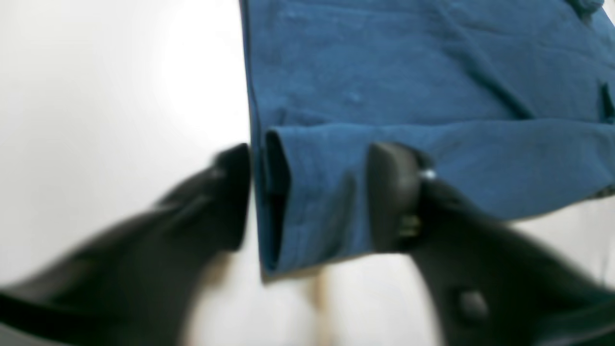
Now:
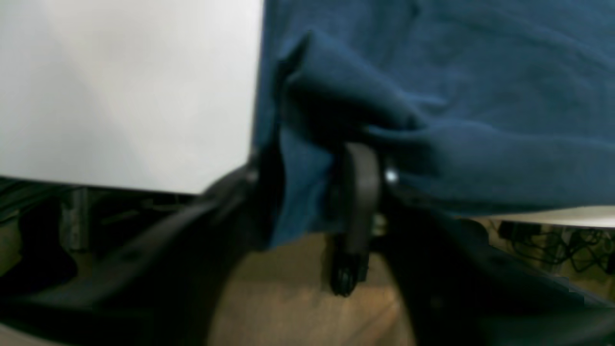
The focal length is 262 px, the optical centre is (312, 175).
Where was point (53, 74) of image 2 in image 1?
out of view
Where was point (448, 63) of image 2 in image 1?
out of view
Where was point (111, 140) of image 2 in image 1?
out of view
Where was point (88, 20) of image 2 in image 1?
out of view
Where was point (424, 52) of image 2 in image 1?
out of view
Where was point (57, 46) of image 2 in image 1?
out of view
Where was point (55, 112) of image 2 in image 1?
out of view
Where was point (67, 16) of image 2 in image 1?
out of view
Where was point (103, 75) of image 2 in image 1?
out of view
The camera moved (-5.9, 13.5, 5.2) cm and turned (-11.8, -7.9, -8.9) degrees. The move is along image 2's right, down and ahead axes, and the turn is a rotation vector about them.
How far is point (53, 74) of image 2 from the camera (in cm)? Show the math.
Same point in image 1: out of view, so can't triangulate
Depth by eye ≈ 9.8 cm
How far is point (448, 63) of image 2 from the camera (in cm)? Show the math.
Same point in image 1: out of view, so can't triangulate
Depth by eye ≈ 12.9 cm
